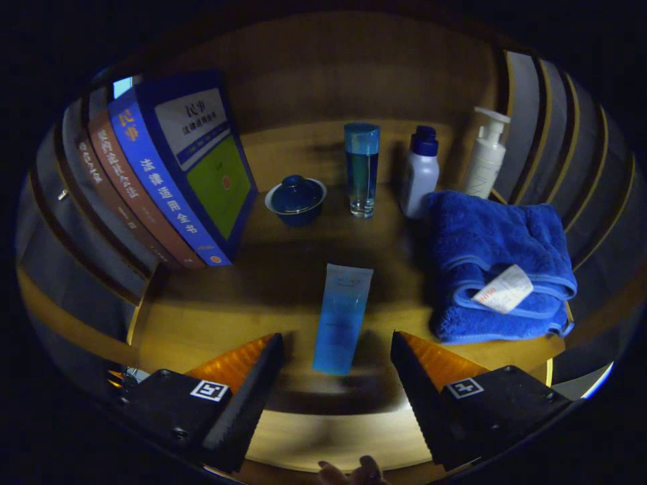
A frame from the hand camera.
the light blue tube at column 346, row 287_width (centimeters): 3.7
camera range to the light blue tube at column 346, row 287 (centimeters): 21.1
